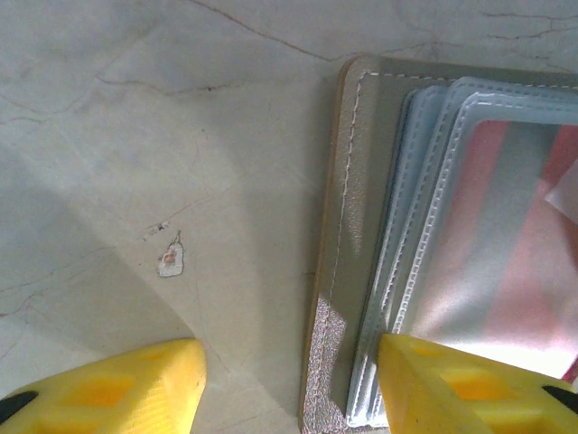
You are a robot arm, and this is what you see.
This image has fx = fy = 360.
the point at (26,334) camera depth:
3 in
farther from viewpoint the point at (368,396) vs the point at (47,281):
The point at (368,396)
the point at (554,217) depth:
3 in
